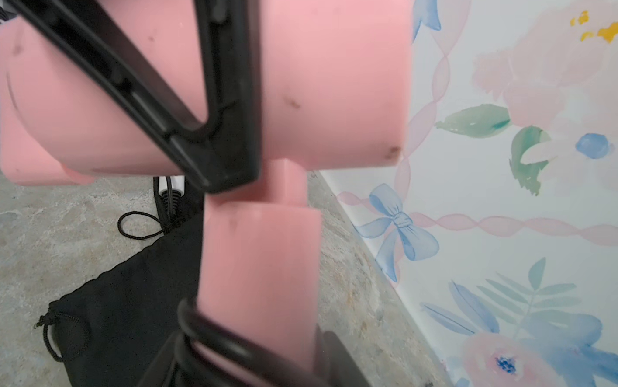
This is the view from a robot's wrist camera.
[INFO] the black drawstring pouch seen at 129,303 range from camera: 28.8 cm
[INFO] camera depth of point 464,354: 55.3 cm
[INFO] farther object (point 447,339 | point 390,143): point 447,339
